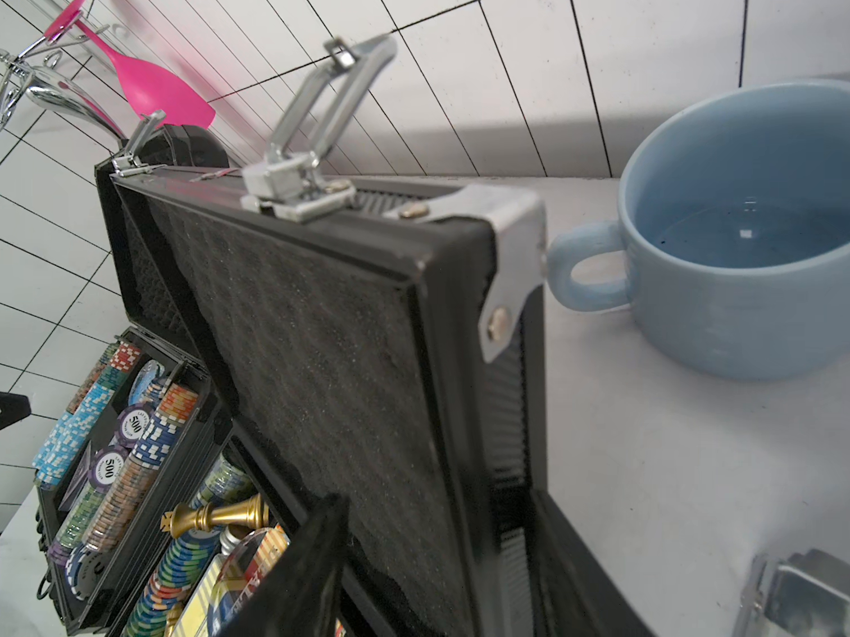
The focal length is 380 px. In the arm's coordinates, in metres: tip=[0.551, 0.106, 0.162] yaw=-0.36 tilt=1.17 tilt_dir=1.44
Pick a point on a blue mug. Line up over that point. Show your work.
Blue mug: at (773, 186)
Spot straight below the gripper: (563, 562)
Offset right in the picture ≈ 0.139 m
Offset up in the picture ≈ 0.133 m
Picture right, in the arm's axes = (cos(yaw), sin(yaw)) = (cos(-0.36), sin(-0.36)) = (0.936, -0.352)
Picture up, in the arm's axes = (-sin(yaw), cos(yaw)) = (0.352, 0.936)
Move = offset right * picture right + offset up * picture up = 0.139 * (0.936, -0.352) + 0.133 * (0.352, 0.936) = (0.177, 0.076) m
New position = tip + move = (0.551, 0.106) + (0.177, 0.076) = (0.728, 0.182) m
Length of the move = sqrt(0.177^2 + 0.076^2) = 0.193 m
Lined up before the move (within 0.02 m)? 0.193 >= 0.02, so no
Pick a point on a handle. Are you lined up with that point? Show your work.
Handle: at (590, 240)
Spot straight below the gripper: (563, 562)
Offset right in the picture ≈ 0.055 m
Offset up in the picture ≈ 0.115 m
Picture right, in the arm's axes = (cos(yaw), sin(yaw)) = (cos(-0.36), sin(-0.36)) = (0.936, -0.352)
Picture up, in the arm's axes = (-sin(yaw), cos(yaw)) = (0.352, 0.936)
Move = offset right * picture right + offset up * picture up = 0.055 * (0.936, -0.352) + 0.115 * (0.352, 0.936) = (0.092, 0.088) m
New position = tip + move = (0.551, 0.106) + (0.092, 0.088) = (0.643, 0.194) m
Length of the move = sqrt(0.092^2 + 0.088^2) = 0.127 m
Lined up (within 0.02 m)? 0.127 >= 0.02, so no
